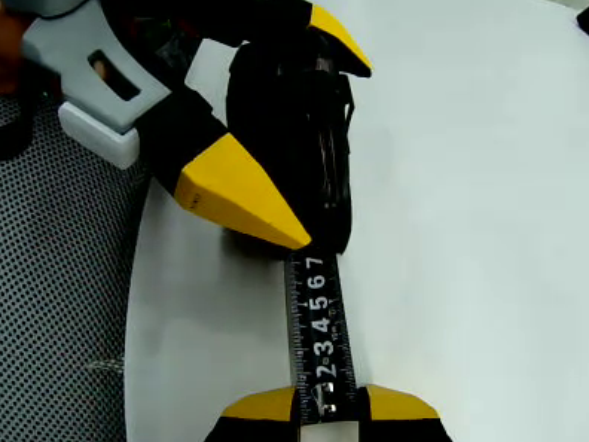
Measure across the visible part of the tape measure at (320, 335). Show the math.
Actual size: about 2.2 cm
Edges: (290, 340), (347, 331)
Size in the image = sqrt((347 - 290)^2 + (340 - 331)^2) = 58 px
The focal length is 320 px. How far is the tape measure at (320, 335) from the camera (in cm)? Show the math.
Distance = focal length * actual size / size in the image = 320 * 2.2 / 58 = 12.1 cm
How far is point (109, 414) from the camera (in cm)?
13.3
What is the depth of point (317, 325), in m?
0.118
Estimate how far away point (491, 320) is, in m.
0.133
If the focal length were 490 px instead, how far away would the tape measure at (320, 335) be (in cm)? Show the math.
Distance = focal length * actual size / size in the image = 490 * 2.2 / 58 = 18.6 cm
